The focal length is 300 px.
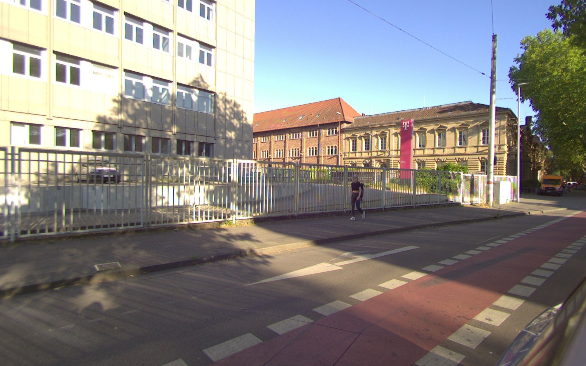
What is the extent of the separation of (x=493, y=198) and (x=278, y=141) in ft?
165

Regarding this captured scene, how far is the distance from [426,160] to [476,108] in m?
9.08

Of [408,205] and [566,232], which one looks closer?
[566,232]

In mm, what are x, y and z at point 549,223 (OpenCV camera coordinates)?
(10150, 1665, 11821)

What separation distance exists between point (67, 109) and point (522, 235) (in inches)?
1101

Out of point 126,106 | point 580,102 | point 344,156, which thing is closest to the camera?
point 126,106

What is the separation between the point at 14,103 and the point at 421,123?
4569 centimetres

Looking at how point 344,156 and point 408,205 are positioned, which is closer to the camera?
point 408,205

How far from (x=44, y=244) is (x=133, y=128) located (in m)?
22.3

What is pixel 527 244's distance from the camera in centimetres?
762

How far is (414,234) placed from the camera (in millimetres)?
9124

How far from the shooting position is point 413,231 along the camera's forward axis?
9.58m

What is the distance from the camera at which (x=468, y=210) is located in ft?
49.5

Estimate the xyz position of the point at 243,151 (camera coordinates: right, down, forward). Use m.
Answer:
(-5.30, -3.14, 34.94)

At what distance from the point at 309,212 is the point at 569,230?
8622 millimetres

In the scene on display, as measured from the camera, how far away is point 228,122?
33.4m

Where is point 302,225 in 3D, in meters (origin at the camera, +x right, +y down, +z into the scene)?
(0.42, 1.40, 9.55)

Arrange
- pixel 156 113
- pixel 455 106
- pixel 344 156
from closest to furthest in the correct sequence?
pixel 156 113
pixel 455 106
pixel 344 156

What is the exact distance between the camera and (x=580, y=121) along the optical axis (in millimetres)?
34198

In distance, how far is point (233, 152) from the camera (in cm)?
3401

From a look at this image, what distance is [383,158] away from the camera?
4916cm

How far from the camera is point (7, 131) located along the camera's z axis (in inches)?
798

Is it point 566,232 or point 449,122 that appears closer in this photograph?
point 566,232
